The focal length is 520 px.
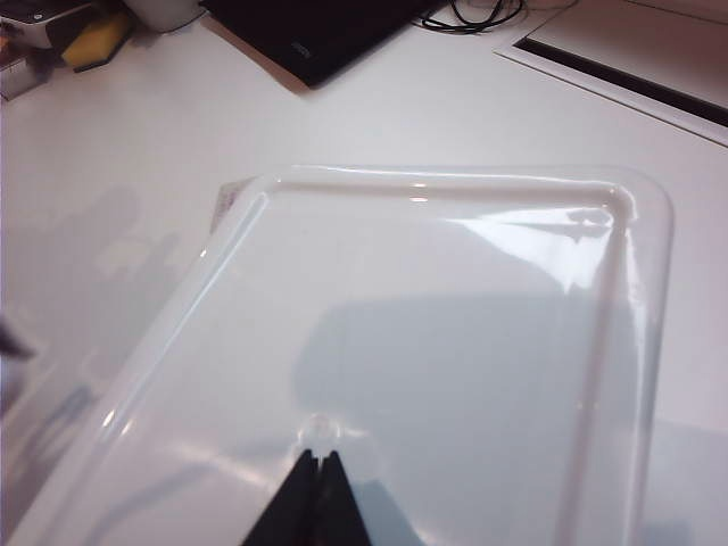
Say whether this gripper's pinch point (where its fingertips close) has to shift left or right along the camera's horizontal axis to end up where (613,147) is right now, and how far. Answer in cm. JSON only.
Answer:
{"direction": "right", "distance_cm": 17.3}

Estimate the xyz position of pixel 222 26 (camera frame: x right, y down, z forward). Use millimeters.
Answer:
(-207, -341, 725)

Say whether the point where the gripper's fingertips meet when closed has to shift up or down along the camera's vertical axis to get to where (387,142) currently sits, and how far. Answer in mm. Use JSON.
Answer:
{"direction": "up", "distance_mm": 147}

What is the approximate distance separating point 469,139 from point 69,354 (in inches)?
14.05

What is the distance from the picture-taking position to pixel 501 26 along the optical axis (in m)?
0.49

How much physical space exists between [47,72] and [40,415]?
703 mm

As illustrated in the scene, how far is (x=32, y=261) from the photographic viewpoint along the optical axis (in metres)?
0.51

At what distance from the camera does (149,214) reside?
0.50 metres

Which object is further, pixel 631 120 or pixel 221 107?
pixel 221 107

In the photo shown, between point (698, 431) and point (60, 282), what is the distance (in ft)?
1.63

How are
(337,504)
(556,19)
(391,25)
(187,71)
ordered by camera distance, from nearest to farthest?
1. (337,504)
2. (556,19)
3. (391,25)
4. (187,71)

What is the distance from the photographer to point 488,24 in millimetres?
496

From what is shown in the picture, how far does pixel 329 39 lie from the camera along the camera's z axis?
21.29 inches

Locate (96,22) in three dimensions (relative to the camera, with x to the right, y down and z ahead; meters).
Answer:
(-0.441, -0.401, 0.833)

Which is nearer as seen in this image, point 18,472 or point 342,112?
point 18,472

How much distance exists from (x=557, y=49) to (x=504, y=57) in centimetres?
4.5

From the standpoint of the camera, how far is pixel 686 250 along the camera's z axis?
0.944 ft

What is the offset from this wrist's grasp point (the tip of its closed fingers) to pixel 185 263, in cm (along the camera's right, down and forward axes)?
(-14.5, -4.4, 33.5)

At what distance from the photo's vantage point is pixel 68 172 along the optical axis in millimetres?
606

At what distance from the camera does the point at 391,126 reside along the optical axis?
17.74 inches

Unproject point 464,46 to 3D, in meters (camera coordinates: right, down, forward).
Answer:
(0.089, -0.212, 0.489)

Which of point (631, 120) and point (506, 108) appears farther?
point (506, 108)

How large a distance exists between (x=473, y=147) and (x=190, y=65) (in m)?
0.45

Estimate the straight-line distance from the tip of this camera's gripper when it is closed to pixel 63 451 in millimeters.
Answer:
334

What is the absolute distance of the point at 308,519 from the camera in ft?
0.29

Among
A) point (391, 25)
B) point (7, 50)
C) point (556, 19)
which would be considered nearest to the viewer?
point (556, 19)

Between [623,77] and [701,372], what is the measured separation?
24.1cm
